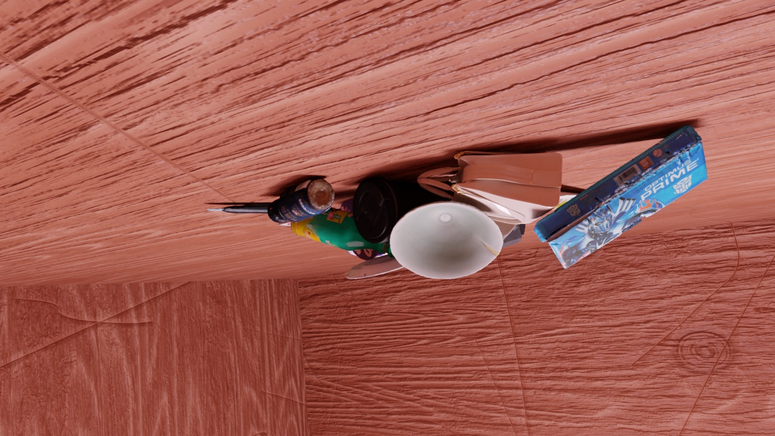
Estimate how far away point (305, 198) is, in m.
0.878
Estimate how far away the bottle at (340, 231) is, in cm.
99.7
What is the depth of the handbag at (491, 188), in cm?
84.8
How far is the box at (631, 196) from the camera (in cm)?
78.8
